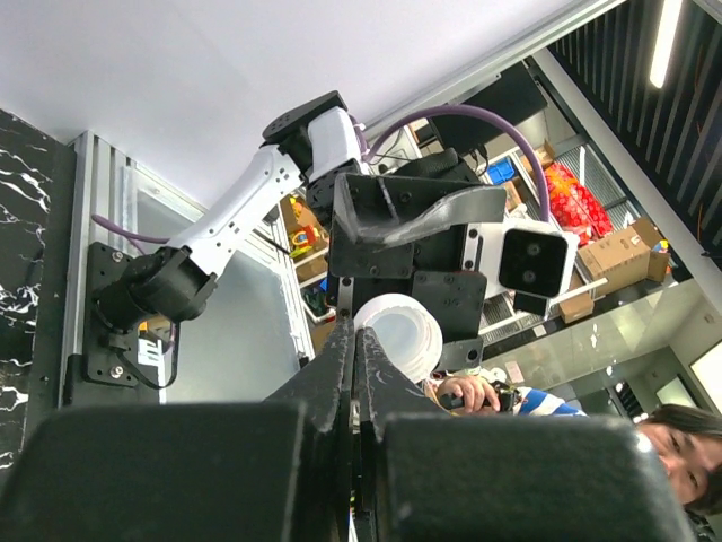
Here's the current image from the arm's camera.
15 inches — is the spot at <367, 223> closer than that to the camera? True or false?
True
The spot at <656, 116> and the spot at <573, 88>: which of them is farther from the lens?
I think the spot at <573, 88>.
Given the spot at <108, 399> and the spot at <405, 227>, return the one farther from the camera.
I think the spot at <108, 399>.
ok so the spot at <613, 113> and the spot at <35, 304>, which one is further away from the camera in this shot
The spot at <613, 113>, I'd say.
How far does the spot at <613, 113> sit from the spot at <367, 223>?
Just about 182.0 inches.
